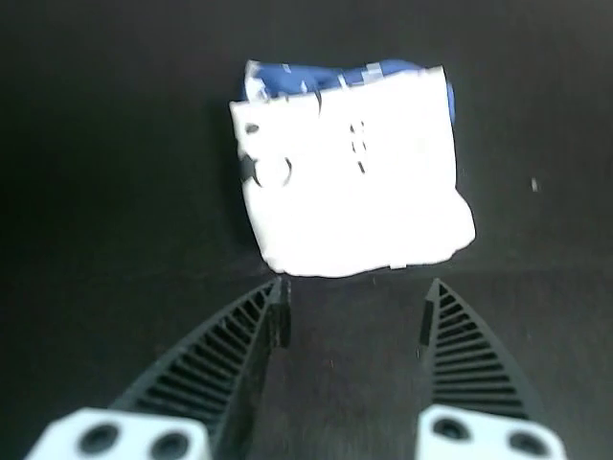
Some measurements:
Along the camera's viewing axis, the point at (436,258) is 32.6cm out.
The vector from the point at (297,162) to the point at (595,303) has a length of 29.2cm.
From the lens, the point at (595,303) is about 38.1cm away.
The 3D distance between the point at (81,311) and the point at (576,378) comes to 39.5cm.
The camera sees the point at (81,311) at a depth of 31.4cm.
